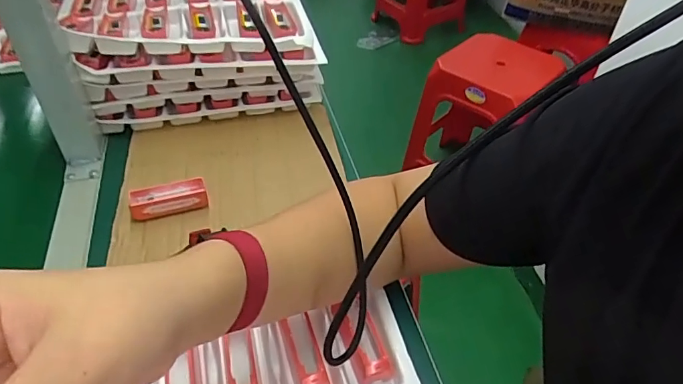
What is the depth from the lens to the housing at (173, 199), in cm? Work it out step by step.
Edge pixels: (129, 207), (206, 191)
Real span across the view ~ 8.5 cm
Apparent span = sqrt((206 - 129)**2 + (207 - 191)**2) = 79 px
Focal length ~ 490 px
Distance = focal length * real span / apparent span = 490 * 8.5 / 79 = 52.7 cm
